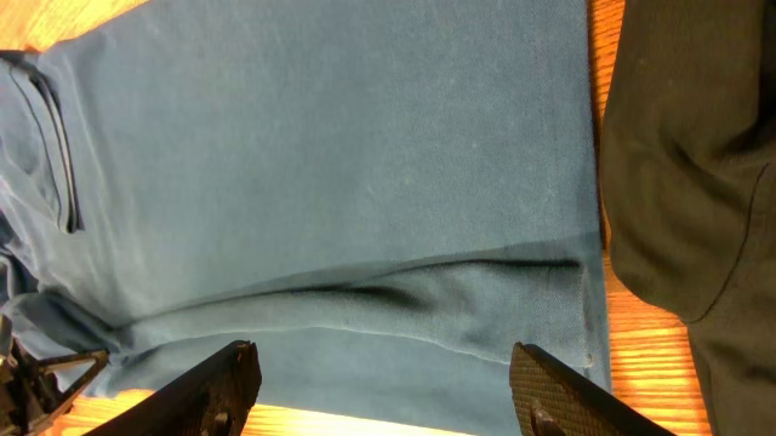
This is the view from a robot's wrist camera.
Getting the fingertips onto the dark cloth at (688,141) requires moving 4.7 inches right, 1.3 inches up and 3.2 inches forward.
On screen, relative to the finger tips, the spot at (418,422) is lower.
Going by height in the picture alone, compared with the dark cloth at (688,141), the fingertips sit lower.
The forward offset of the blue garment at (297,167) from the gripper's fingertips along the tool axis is 7.6 inches.
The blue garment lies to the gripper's left.
